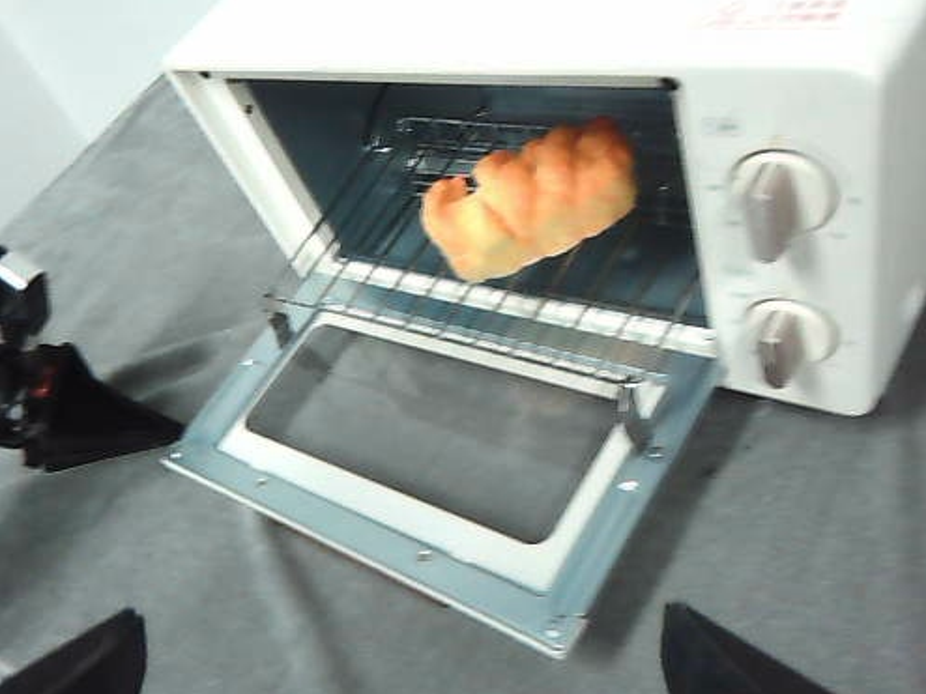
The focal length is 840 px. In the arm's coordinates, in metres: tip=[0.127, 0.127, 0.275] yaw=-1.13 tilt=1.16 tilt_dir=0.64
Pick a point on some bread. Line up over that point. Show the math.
Bread: pixel (543, 199)
Where the gripper would land: below the picture
Gap right in the picture ≈ 0.016 m
Gap up in the picture ≈ 0.296 m
Picture right, in the arm's axes = (cos(yaw), sin(yaw)) = (cos(-1.13), sin(-1.13)) = (0.427, -0.904)
Picture up, in the arm's axes = (-sin(yaw), cos(yaw)) = (0.904, 0.427)
Move = gap right × picture right + gap up × picture up = 0.016 × (0.427, -0.904) + 0.296 × (0.904, 0.427) = (0.274, 0.112) m
Goal = tip + move = (0.127, 0.127) + (0.274, 0.112) = (0.401, 0.239) m
Distance to move = √(0.274² + 0.112²) = 0.296 m
Lined up before the move (within 0.02 m)? 0.296 ≥ 0.02, so no
